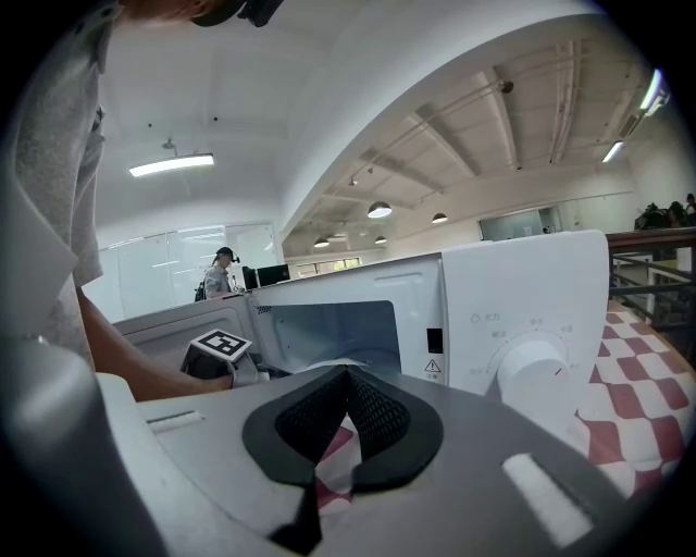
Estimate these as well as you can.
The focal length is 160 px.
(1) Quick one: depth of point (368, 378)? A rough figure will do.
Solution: about 8 centimetres
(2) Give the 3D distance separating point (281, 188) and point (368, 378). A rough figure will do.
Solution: about 361 centimetres
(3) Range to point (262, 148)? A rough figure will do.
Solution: about 228 centimetres
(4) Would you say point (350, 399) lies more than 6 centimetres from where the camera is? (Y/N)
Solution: Y
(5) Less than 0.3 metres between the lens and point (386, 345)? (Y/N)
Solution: N
